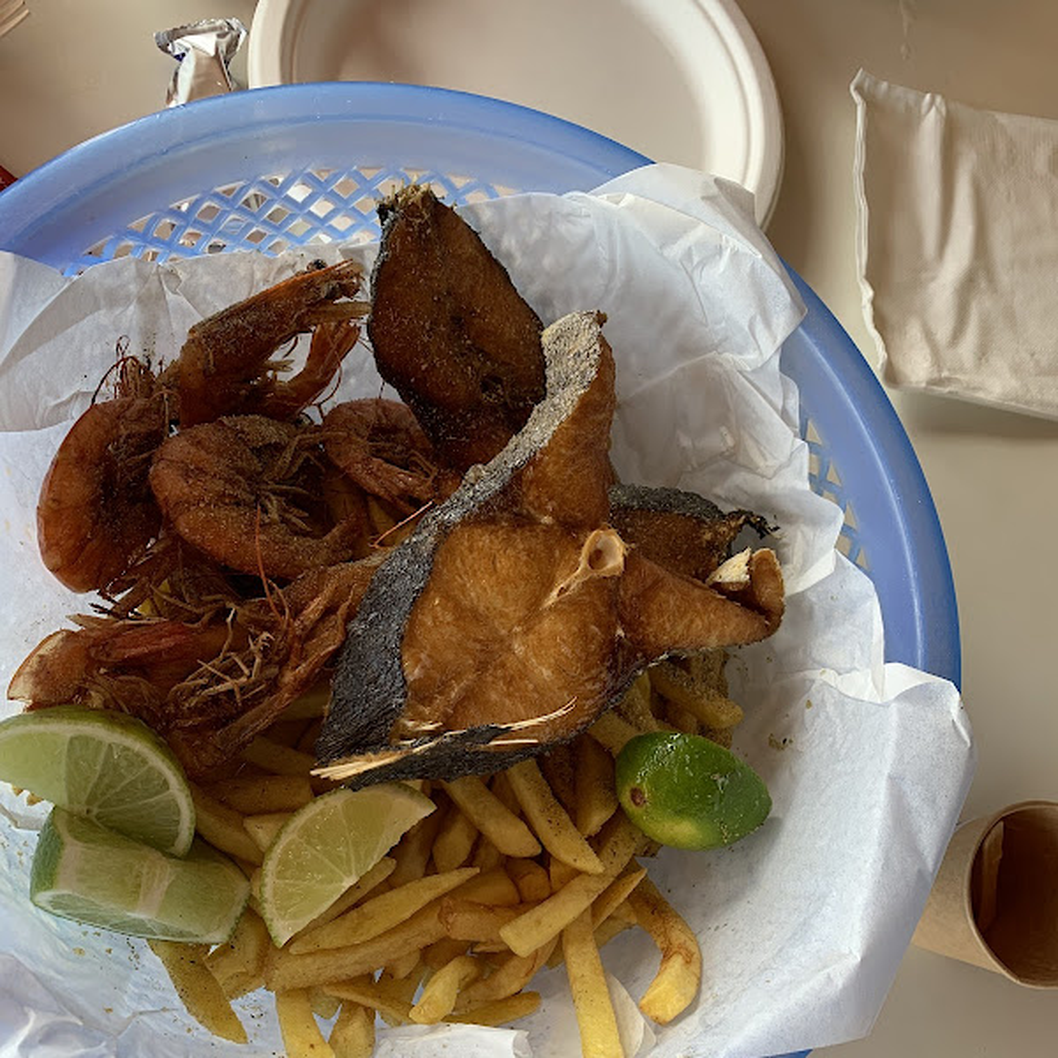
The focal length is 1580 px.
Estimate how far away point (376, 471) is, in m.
0.507
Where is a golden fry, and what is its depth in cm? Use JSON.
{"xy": [381, 912], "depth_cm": 46.2}
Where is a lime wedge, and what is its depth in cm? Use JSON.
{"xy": [134, 884], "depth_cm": 43.8}
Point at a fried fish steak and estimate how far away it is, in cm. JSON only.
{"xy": [522, 602], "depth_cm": 43.1}
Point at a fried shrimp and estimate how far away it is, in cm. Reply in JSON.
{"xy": [104, 484], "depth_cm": 49.0}
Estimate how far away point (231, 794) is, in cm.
47.7
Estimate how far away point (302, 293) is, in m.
0.487
